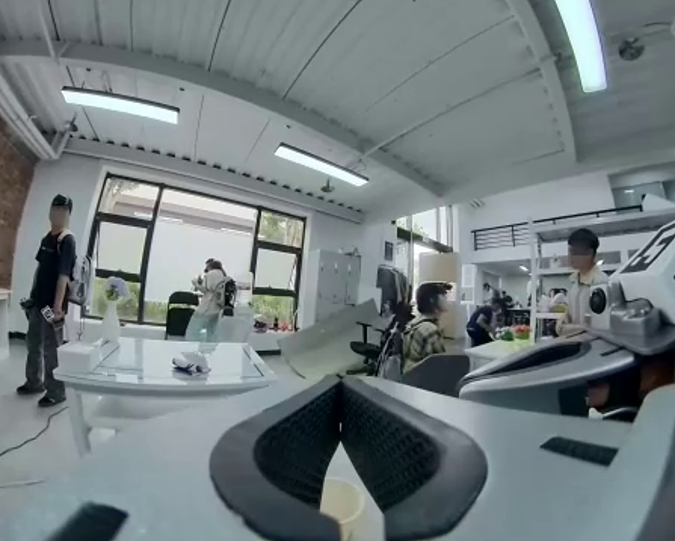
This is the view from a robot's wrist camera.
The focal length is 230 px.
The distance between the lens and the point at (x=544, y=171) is 2.11 m.
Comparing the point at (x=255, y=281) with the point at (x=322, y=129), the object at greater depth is the point at (x=255, y=281).
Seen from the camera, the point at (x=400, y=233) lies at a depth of 5.74 m.
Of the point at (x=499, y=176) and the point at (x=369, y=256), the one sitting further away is the point at (x=369, y=256).
